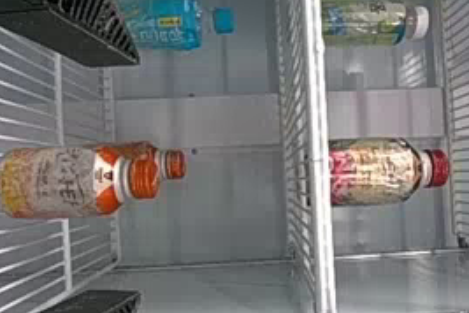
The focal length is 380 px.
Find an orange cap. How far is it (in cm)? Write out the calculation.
Location: (144, 171)
Opposite edges: (144, 160), (144, 197)
Apparent size = 197 − 160 = 37 px
Real size ≈ 3.4 cm
Distance from the camera = focal length × real size ÷ apparent size = 380 × 3.4 ÷ 37 = 34.9 cm
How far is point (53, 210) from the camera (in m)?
0.34
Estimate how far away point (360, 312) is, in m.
0.38
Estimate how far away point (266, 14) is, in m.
0.65
